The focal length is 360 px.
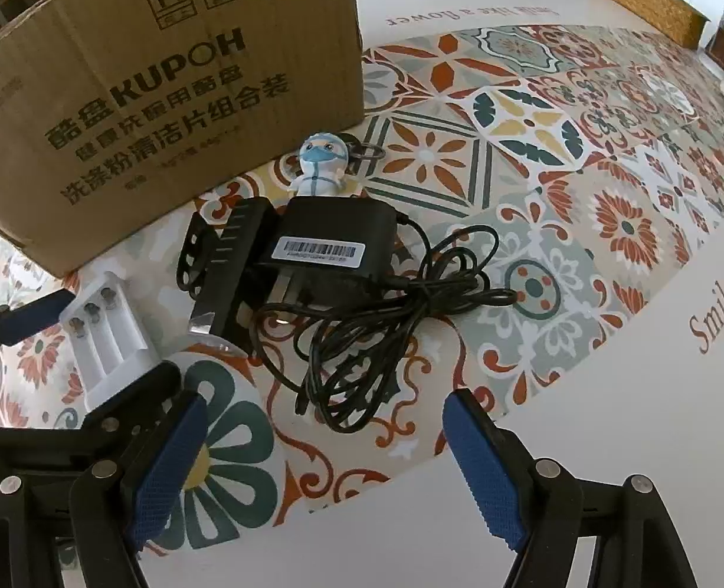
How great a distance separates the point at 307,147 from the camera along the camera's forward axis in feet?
0.59

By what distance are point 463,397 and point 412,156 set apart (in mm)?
149

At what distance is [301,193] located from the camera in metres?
0.18

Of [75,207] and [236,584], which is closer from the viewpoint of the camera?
[236,584]

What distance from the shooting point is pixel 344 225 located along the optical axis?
147 millimetres

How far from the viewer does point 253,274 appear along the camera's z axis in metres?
0.15

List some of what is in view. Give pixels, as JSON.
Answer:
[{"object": "cable", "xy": [367, 335]}]

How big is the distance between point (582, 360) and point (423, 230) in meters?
0.10

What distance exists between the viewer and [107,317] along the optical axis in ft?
0.53

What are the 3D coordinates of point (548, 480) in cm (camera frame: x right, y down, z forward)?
(4.5, 4.3, 6.9)

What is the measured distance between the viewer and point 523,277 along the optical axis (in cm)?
16.7

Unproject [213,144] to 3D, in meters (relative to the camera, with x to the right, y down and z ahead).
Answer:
(-0.078, -0.081, 0.173)

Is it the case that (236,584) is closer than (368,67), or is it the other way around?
(236,584)

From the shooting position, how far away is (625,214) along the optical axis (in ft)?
0.60

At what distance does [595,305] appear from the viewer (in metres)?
0.16

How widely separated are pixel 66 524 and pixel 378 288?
128 mm

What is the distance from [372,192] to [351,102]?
0.199 feet
